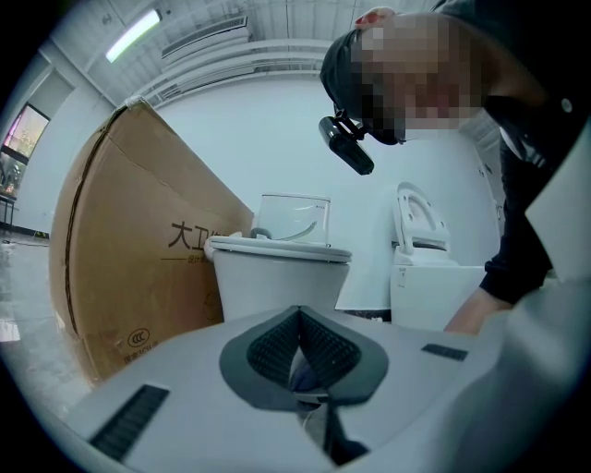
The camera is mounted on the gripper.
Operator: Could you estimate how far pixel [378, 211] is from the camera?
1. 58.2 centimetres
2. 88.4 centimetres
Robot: 2. 88.4 centimetres
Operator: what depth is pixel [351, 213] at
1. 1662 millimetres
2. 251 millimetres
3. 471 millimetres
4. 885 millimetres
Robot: 4. 885 millimetres
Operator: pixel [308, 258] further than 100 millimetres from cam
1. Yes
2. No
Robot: 1. Yes
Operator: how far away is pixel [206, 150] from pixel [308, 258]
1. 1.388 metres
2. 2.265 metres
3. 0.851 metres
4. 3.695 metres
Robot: 1. 1.388 metres
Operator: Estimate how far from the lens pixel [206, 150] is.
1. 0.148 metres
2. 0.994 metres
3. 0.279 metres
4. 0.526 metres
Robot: 2. 0.994 metres
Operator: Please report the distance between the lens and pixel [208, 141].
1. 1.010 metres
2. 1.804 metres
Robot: 1. 1.010 metres
